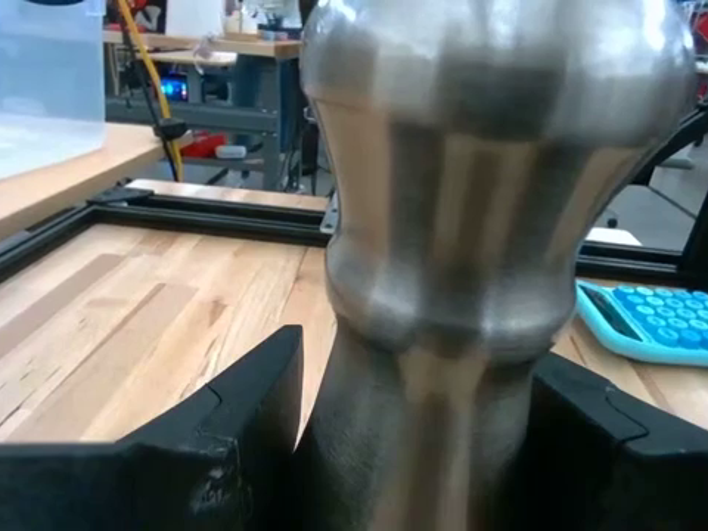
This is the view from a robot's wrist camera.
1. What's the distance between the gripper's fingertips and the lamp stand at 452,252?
around 5 centimetres
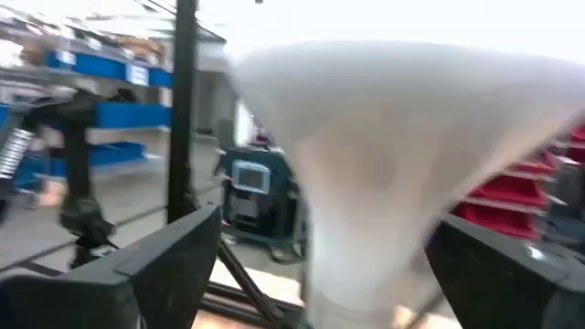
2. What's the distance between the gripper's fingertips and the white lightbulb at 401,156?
around 5 centimetres
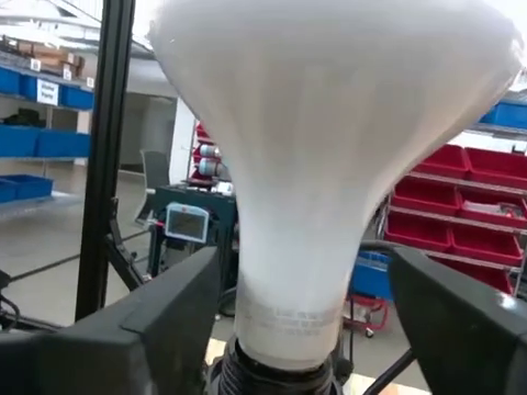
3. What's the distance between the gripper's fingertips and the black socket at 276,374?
around 4 centimetres
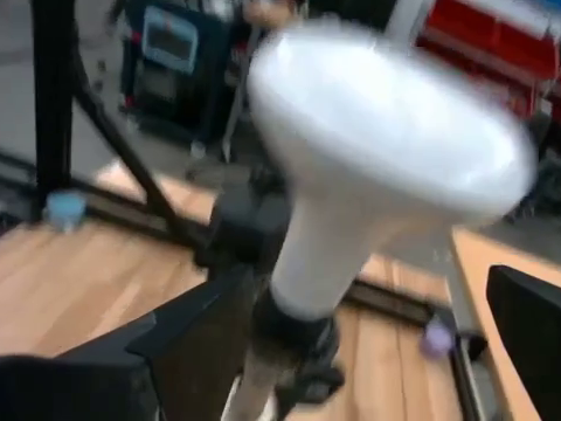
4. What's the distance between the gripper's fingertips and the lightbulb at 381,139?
around 4 centimetres
